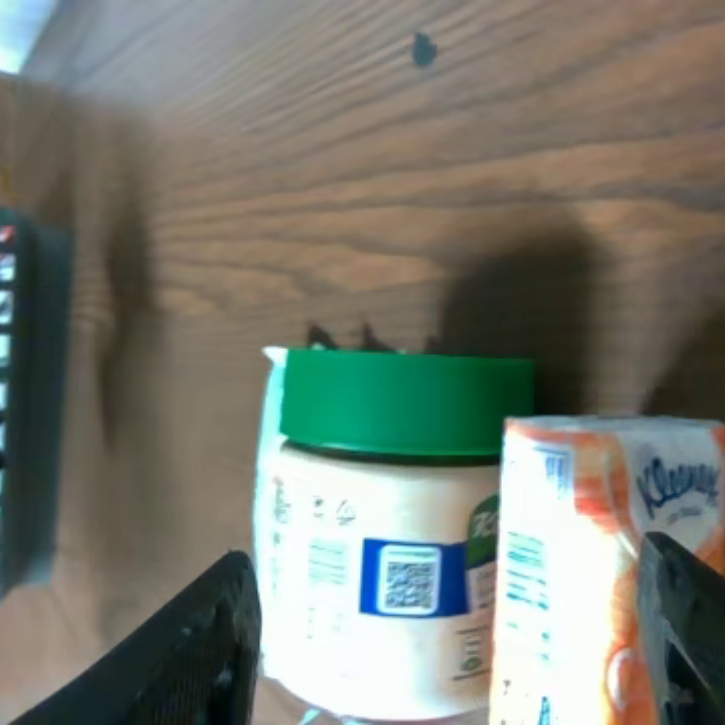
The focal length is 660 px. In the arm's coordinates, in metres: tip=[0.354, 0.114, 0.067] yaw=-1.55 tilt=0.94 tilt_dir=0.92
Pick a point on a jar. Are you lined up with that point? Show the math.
Jar: at (377, 570)
Going straight down, the gripper lands at: (508, 581)
Error right in the picture: about -0.043 m
Error up in the picture: about -0.006 m
Picture right, in the arm's axes = (cos(yaw), sin(yaw)) = (cos(-1.55), sin(-1.55)) = (0.021, -1.000)
Picture up, in the arm's axes = (-sin(yaw), cos(yaw)) = (1.000, 0.021)
Move = error right * picture right + error up * picture up = -0.043 * (0.021, -1.000) + (-0.006) * (1.000, 0.021) = (-0.007, 0.043) m
Goal = tip + move = (0.354, 0.114) + (-0.007, 0.043) = (0.347, 0.157) m
Length of the move = sqrt((-0.007)^2 + 0.043^2) = 0.044 m
Lined up (within 0.02 m)? 0.044 >= 0.02, so no
